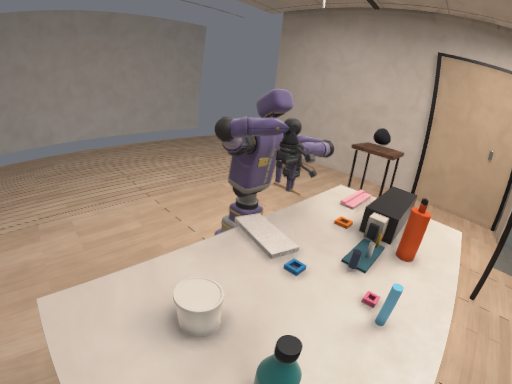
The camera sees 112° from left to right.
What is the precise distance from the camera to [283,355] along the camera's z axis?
0.972 ft

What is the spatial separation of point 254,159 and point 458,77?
395.6cm

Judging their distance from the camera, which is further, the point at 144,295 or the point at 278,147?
the point at 278,147

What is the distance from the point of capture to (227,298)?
2.184 feet

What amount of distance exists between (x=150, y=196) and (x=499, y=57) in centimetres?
544.4

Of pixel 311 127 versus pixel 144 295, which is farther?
pixel 311 127

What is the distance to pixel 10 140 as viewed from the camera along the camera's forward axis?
13.260ft

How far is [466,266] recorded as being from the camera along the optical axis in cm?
210.7

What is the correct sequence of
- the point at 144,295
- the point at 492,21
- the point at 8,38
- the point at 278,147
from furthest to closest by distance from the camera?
the point at 8,38 → the point at 492,21 → the point at 278,147 → the point at 144,295

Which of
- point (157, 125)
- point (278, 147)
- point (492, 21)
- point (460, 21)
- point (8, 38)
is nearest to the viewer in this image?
point (278, 147)

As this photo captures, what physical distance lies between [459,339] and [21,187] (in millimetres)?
5093

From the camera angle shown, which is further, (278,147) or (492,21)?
(492,21)

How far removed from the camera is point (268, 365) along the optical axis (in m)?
0.324

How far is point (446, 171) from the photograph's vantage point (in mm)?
3441

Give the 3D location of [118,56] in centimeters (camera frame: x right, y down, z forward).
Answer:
(-344.3, -339.3, 535.8)

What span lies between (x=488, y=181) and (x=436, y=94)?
5.250ft

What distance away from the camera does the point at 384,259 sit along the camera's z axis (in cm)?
89.9

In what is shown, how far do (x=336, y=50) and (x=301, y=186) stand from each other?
9.198 feet

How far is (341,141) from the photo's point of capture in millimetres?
4772

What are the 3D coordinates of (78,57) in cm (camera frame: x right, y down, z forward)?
(-417.2, -316.1, 462.8)

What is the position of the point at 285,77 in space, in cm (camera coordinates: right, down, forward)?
(63.9, -248.1, 531.0)

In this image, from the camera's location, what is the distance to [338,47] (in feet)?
14.165

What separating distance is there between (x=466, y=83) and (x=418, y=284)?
3.944 meters
